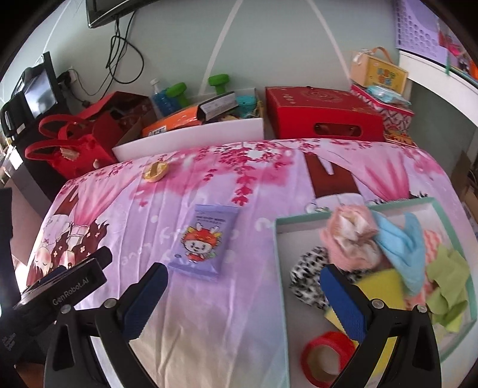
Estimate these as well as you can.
the purple wipes packet width:
58 mm
nearer to lens (the red box at 299,112 / the blue cloth):
the blue cloth
range to the purple wipes packet:
203 mm
